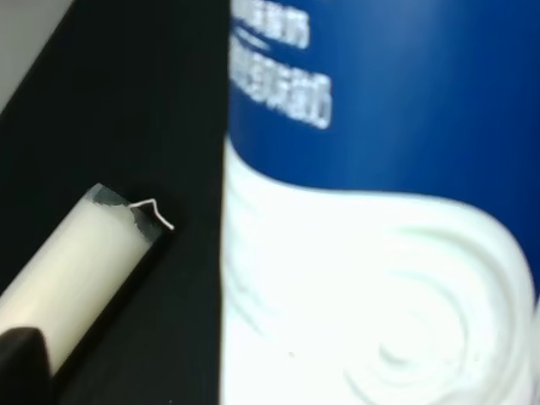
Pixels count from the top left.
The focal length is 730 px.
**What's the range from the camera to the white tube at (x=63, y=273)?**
around 39.6 cm

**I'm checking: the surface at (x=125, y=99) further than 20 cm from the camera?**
yes

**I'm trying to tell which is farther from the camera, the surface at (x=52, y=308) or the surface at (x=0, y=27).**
the surface at (x=0, y=27)

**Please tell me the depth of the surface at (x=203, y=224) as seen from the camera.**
around 44.0 cm

